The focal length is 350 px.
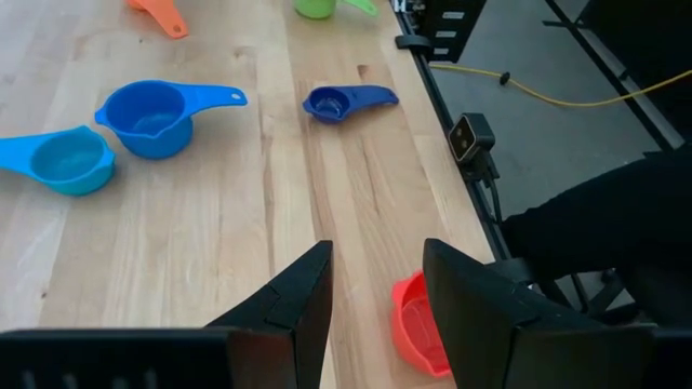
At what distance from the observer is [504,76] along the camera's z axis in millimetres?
1843

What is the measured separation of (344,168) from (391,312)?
0.550 feet

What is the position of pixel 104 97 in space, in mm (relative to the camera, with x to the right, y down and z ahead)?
(-291, -119, 413)

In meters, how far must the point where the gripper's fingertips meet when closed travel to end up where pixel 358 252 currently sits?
0.24

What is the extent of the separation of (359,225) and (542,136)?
1.63 m

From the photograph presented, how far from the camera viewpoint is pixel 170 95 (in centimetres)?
38.8

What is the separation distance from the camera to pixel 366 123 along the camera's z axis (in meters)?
0.44

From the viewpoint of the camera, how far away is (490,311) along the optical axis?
66 millimetres

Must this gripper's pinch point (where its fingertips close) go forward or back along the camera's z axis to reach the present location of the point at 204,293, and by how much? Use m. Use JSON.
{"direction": "forward", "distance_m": 0.202}

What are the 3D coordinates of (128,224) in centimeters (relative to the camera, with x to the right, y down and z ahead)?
(-21.3, 2.6, 33.5)

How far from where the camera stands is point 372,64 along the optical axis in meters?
0.51

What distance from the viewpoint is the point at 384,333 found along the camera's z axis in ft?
1.02

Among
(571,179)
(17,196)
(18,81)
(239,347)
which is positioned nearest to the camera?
(239,347)

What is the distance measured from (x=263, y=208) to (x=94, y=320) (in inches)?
6.72

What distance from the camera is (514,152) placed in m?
1.60

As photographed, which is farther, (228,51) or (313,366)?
(228,51)

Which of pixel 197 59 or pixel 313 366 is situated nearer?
pixel 313 366

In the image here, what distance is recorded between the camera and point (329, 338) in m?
0.30

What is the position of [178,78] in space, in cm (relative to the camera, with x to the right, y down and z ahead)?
(-21.7, -15.3, 44.5)

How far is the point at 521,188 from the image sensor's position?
1.50 m

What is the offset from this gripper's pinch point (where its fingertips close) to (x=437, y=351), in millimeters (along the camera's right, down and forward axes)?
(68, 116, 197)

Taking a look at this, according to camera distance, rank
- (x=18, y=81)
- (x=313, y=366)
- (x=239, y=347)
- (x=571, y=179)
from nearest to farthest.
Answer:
(x=239, y=347) → (x=313, y=366) → (x=18, y=81) → (x=571, y=179)

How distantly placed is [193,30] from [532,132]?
1632mm

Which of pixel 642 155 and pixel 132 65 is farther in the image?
pixel 642 155

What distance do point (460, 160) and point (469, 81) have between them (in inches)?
63.12

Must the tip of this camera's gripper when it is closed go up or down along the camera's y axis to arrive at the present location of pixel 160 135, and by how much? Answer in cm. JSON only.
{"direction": "up", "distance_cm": 8.1}

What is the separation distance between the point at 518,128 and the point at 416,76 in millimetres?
1395
